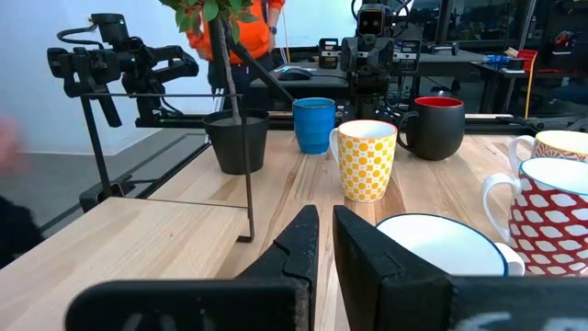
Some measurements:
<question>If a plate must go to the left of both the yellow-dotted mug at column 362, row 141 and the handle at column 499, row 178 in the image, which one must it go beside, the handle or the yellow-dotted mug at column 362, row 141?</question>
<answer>the yellow-dotted mug</answer>
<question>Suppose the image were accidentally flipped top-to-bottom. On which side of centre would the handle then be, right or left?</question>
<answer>right</answer>
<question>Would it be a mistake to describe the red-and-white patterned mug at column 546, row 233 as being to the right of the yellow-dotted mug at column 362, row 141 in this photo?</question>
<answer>no</answer>
